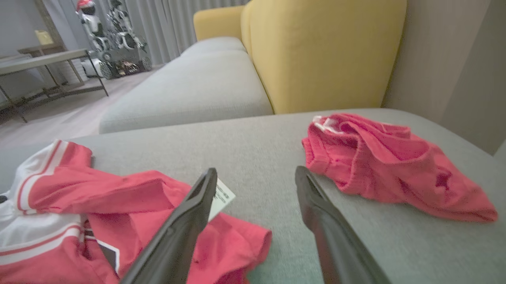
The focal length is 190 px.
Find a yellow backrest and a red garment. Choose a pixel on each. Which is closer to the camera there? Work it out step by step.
Yellow backrest: at (316, 51), depth ≈ 46.5 cm
Red garment: at (391, 165), depth ≈ 15.9 cm
Compare the depths: 15.9 < 46.5
Closer to the camera: red garment
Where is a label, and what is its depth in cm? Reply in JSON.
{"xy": [221, 197], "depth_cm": 16.9}
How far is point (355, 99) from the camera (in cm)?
54.1
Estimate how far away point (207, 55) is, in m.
1.217
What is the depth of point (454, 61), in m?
0.377
